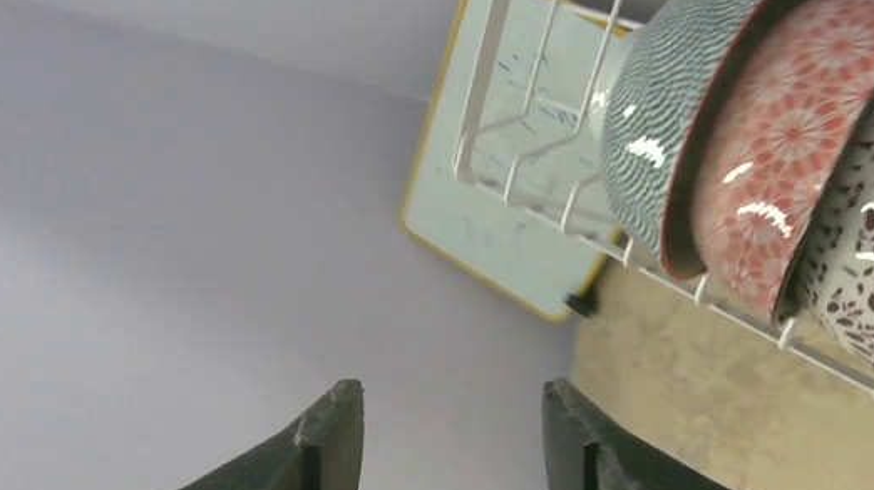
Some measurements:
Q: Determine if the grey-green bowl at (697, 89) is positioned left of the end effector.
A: no
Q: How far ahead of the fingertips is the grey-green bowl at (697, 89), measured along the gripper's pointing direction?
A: approximately 3.8 inches
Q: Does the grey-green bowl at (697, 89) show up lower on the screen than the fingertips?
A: no
